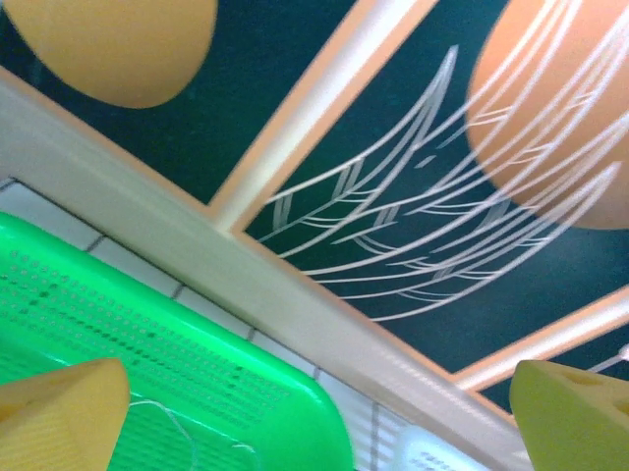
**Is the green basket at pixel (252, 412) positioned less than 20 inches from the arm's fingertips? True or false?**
true

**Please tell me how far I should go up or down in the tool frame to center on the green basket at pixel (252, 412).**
down: 9.1 inches

